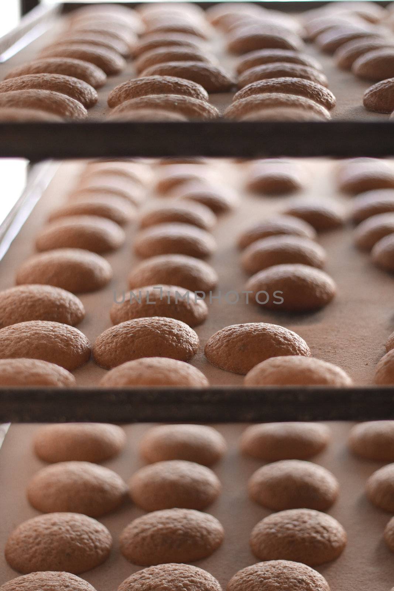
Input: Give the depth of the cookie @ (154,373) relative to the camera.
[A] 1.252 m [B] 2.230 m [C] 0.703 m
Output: [C]
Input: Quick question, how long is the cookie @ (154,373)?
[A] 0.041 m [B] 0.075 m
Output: [B]
